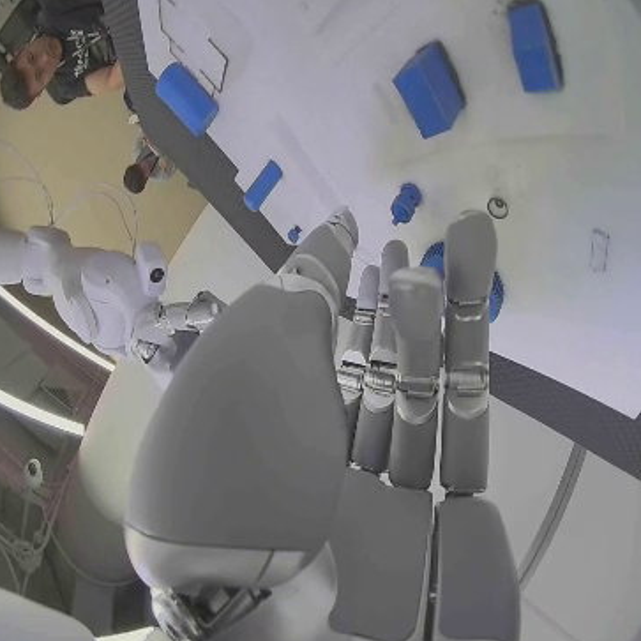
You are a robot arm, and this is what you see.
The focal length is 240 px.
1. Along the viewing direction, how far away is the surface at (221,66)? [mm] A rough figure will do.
109
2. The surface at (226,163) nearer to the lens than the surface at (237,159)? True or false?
false
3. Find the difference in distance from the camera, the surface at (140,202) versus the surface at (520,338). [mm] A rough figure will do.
1815
